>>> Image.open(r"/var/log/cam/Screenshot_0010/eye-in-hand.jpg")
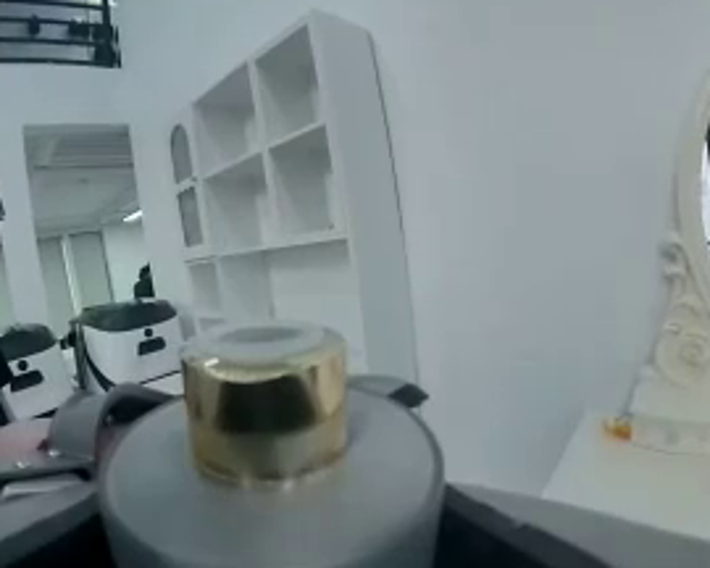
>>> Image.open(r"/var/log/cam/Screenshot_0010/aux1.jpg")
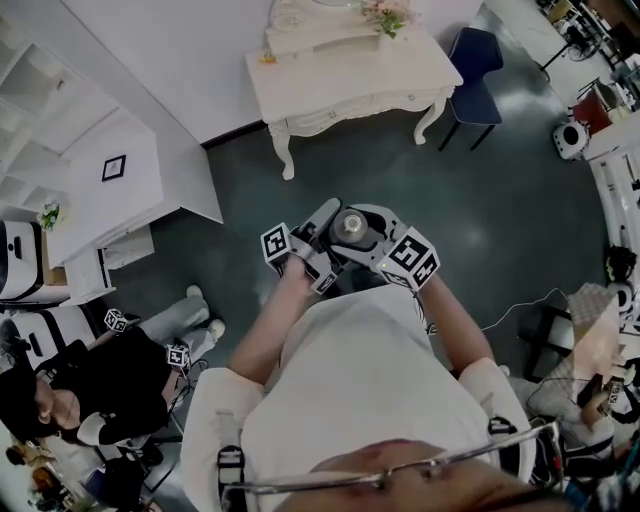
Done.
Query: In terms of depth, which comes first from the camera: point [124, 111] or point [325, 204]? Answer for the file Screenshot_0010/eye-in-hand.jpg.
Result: point [325, 204]
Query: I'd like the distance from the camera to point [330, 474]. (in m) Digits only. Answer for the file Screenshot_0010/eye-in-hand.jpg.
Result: 0.07
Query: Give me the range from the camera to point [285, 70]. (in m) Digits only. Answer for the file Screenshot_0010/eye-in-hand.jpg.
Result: 1.19
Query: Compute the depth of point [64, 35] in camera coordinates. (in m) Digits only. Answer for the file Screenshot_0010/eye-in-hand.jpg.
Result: 2.24
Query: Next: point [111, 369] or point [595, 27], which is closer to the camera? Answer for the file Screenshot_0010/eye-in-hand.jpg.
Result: point [595, 27]
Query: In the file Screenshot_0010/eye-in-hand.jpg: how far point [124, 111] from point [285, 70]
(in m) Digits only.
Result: 2.05
